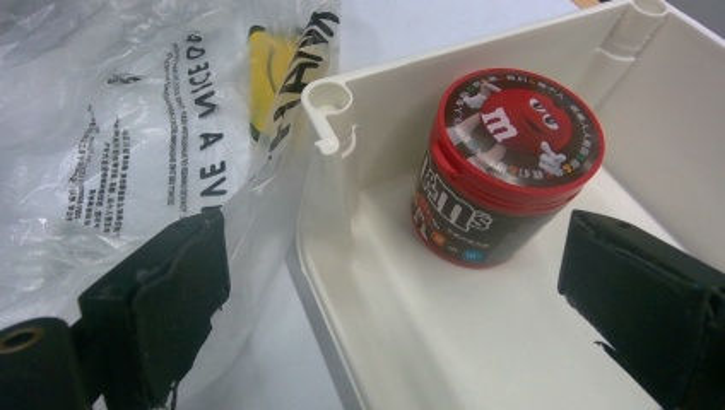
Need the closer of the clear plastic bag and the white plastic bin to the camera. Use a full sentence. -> When the clear plastic bag and the white plastic bin are compared by distance to the camera, the closer is the white plastic bin.
